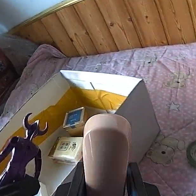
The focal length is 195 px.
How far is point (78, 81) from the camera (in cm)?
39.6
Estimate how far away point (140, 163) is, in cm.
31.9
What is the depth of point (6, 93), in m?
0.84
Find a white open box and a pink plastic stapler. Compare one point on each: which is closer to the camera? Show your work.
White open box: at (140, 106), depth ≈ 28.3 cm
Pink plastic stapler: at (106, 156), depth ≈ 9.4 cm
Compare the depths: 9.4 < 28.3
Answer: pink plastic stapler
